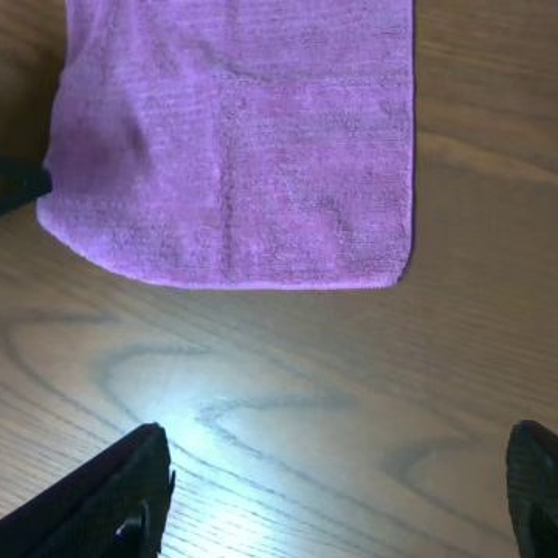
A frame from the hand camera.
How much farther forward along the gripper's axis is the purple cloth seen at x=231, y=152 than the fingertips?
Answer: About 12.4 inches
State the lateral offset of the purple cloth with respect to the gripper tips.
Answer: 3.1 inches to the left
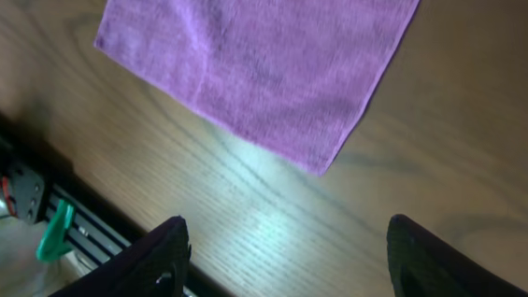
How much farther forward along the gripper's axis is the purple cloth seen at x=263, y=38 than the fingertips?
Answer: About 8.1 inches
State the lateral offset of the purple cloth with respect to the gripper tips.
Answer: 0.8 inches to the left
